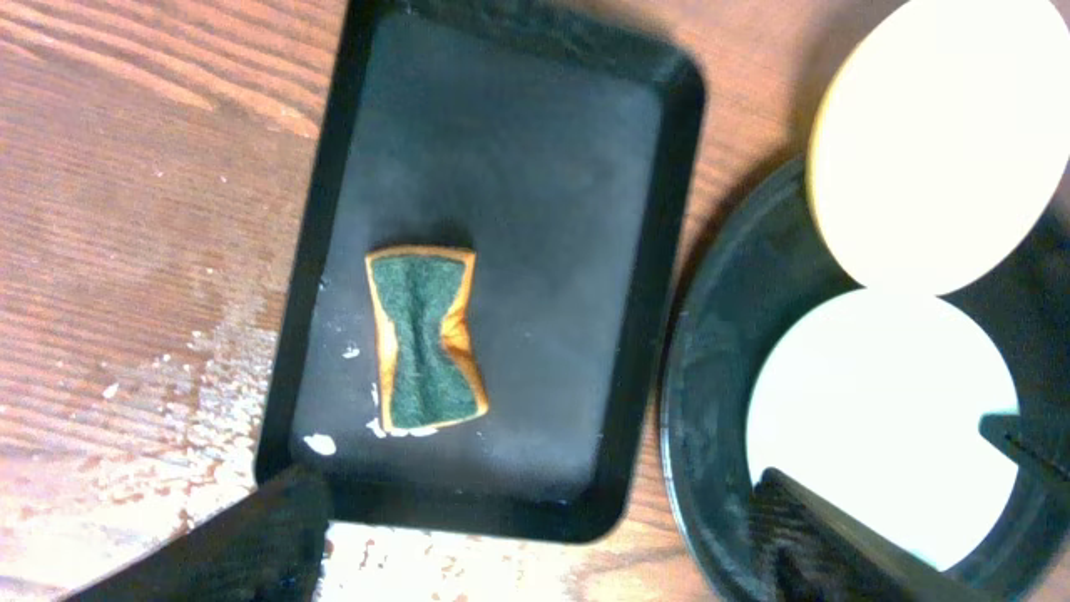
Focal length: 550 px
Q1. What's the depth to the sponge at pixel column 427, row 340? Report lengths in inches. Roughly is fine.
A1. Approx. 11 in.

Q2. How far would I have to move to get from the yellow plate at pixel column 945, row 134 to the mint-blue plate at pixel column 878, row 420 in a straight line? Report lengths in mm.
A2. Approx. 189 mm.

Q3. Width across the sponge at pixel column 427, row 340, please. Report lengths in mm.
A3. Approx. 47 mm.

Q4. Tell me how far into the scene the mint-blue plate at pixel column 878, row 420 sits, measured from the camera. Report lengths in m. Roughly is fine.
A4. Approx. 0.37 m.

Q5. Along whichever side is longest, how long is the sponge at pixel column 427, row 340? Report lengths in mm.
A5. Approx. 94 mm.

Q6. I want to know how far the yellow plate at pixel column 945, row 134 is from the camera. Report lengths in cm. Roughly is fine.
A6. Approx. 33 cm.

